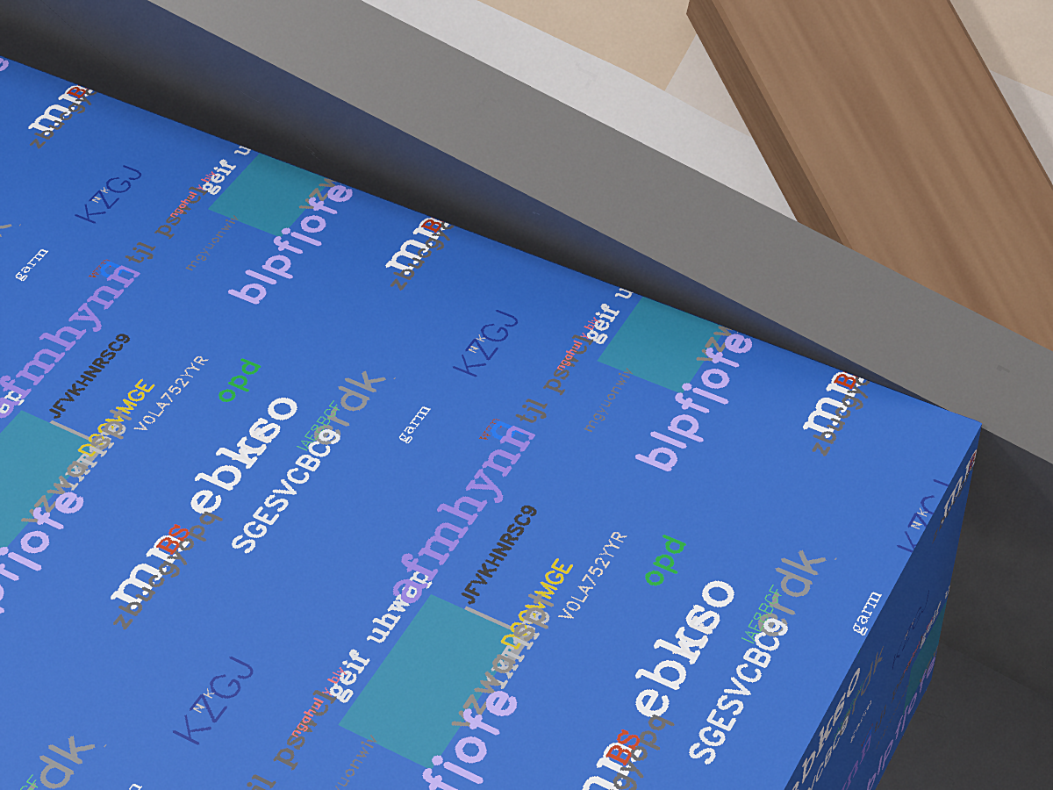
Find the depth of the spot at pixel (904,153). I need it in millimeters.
383 millimetres
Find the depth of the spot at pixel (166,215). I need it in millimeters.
251 millimetres
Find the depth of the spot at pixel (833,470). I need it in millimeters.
221 millimetres
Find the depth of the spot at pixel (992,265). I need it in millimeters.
379 millimetres
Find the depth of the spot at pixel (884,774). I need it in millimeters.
384 millimetres
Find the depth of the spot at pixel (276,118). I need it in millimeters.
257 millimetres
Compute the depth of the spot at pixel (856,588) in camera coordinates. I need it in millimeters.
211 millimetres
